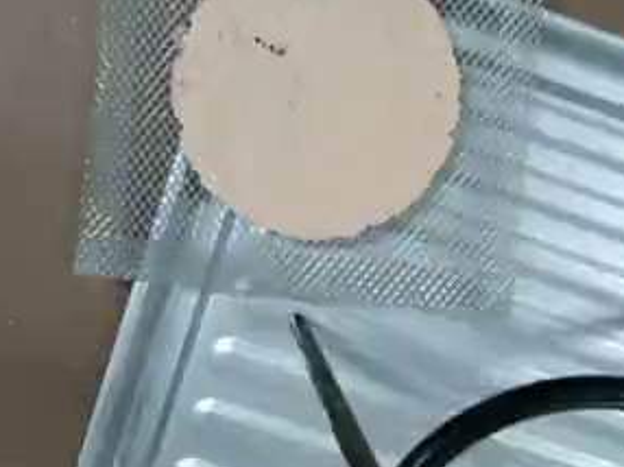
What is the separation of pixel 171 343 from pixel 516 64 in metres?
0.134

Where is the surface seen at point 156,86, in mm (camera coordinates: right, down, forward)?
(-45, -43, 260)

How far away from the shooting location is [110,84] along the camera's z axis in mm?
260

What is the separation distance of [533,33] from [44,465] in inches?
7.97

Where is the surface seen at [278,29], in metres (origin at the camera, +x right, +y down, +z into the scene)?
(-0.009, -0.059, 0.252)

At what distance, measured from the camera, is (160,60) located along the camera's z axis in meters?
0.259

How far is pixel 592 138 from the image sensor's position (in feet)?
0.828

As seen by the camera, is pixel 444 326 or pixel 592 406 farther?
pixel 444 326

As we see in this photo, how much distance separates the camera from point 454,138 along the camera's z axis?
0.835 feet

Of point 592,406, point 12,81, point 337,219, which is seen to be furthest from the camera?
point 12,81

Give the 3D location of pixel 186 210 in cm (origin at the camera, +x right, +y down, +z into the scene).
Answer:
(-3.7, -0.6, 25.9)

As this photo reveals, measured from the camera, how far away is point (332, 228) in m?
0.251

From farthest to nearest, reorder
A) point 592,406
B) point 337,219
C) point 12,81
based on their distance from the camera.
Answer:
point 12,81 > point 337,219 > point 592,406

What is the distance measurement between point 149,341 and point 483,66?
0.130 meters

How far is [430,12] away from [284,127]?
0.177 ft

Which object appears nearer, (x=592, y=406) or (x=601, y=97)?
(x=592, y=406)

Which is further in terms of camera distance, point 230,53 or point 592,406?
point 230,53

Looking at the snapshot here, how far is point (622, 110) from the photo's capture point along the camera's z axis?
251mm

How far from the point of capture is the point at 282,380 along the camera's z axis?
26.3 cm

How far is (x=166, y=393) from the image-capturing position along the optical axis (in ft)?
0.868

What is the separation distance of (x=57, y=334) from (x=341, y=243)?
0.308ft

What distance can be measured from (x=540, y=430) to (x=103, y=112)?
0.536ft

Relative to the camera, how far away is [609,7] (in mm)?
254
